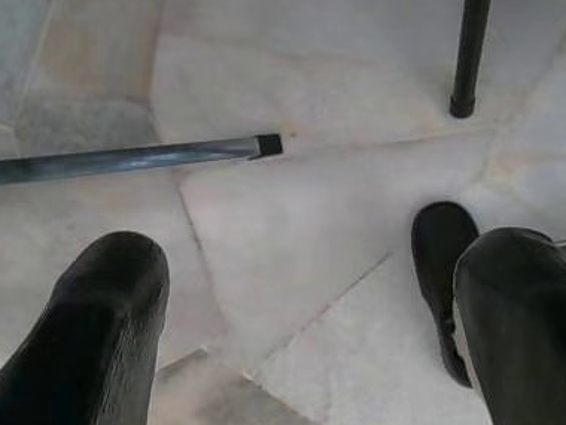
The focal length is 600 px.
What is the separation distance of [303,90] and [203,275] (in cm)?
21.5

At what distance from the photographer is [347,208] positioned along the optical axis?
1.966ft

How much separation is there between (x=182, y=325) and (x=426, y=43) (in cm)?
37.6

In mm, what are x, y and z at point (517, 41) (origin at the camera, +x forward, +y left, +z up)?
(577, -224, 163)

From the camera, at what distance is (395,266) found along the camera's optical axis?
1.951 feet

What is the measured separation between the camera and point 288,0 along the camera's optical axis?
1.973ft

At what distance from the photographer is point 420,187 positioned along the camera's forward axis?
23.26 inches

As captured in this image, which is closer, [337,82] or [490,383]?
[490,383]

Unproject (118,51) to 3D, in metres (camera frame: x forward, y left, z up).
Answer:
(0.620, 0.171, 0.167)

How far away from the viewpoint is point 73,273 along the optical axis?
0.083 metres

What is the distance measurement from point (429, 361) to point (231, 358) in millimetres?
202

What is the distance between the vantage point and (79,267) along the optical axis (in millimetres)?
84

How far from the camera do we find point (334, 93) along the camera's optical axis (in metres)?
0.598

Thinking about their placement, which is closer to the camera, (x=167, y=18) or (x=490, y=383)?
(x=490, y=383)

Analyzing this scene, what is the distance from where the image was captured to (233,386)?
2.014ft

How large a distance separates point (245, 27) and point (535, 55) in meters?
0.283
